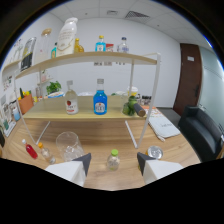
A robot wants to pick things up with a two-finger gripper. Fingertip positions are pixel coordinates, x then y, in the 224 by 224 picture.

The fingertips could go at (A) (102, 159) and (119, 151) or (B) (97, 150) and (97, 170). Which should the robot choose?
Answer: A

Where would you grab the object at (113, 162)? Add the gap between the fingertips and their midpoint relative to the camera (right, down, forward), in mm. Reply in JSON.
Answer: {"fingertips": [[104, 160], [120, 152]], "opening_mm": 51, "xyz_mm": [2, 121, 220]}

